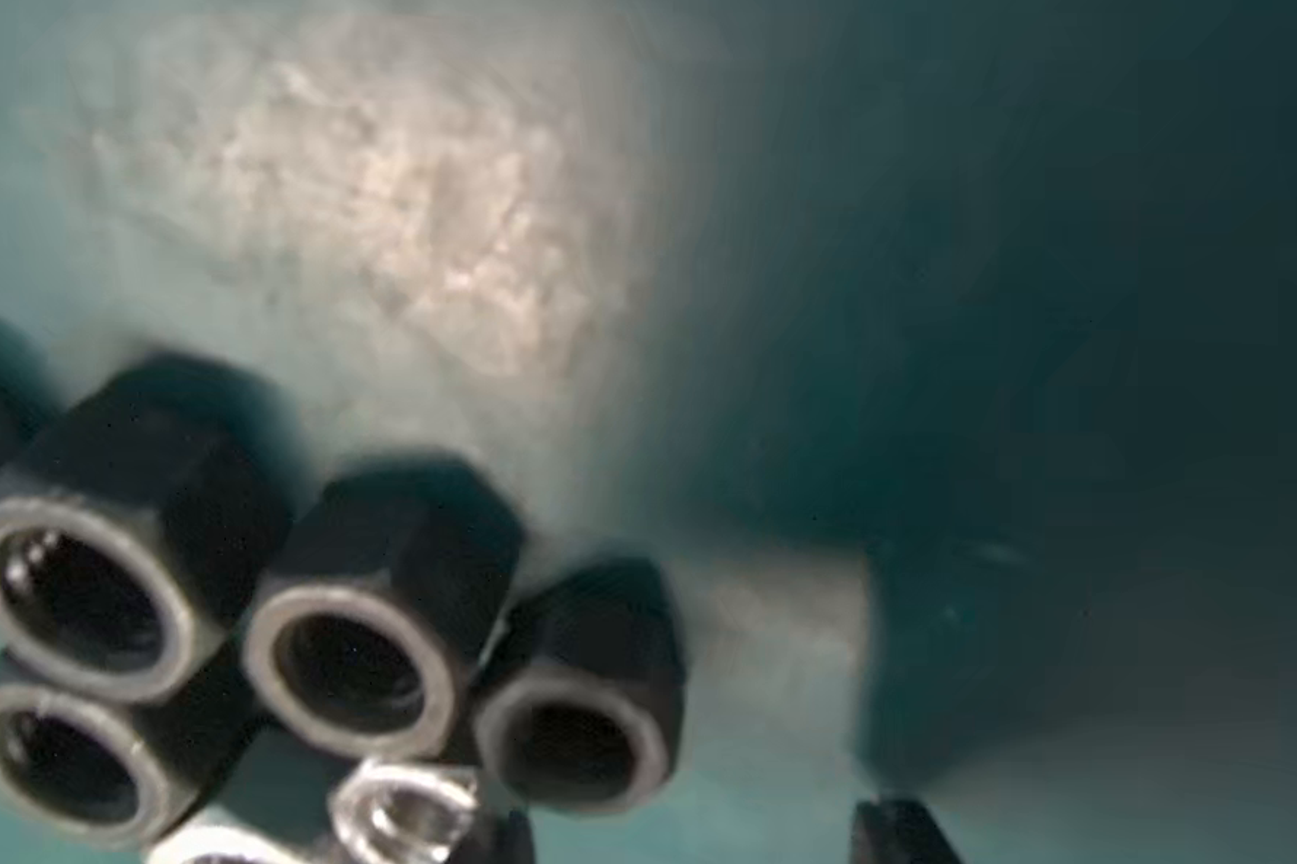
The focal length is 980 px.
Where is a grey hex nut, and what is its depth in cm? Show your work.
Position in the image: (385, 583)
Edge pixels: (324, 749), (416, 496)
Size in pixels = sqrt((416 - 324)^2 + (749 - 496)^2) = 269 px
True size: about 2.4 cm
Depth = focal length * true size / size in pixels = 980 * 2.4 / 269 = 8.7 cm
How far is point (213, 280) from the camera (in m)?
0.09
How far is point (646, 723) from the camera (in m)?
0.09
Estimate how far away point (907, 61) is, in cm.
7.0
